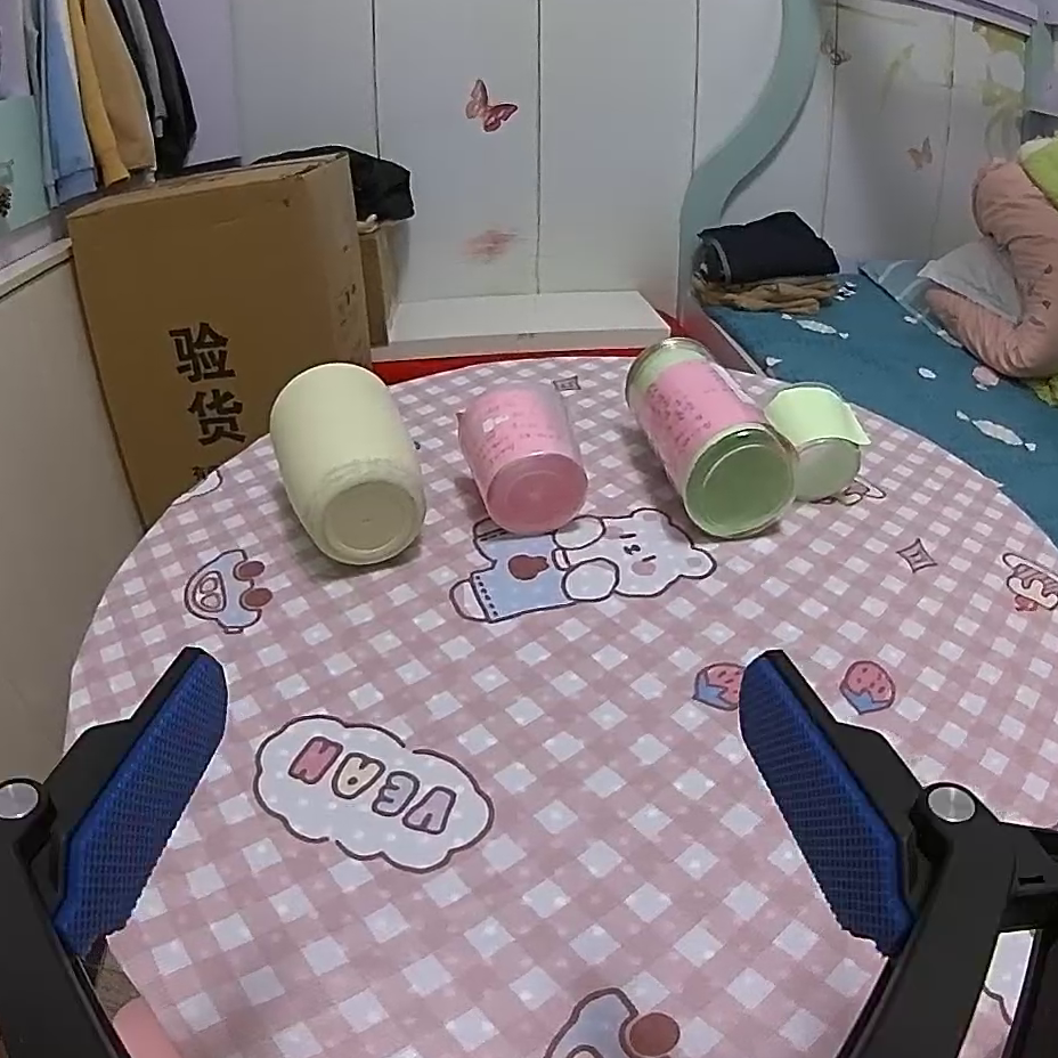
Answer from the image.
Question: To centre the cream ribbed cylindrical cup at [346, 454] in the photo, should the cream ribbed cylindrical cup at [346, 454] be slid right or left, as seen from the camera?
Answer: Right.

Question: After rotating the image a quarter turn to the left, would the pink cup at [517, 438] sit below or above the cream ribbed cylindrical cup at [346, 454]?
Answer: Above.

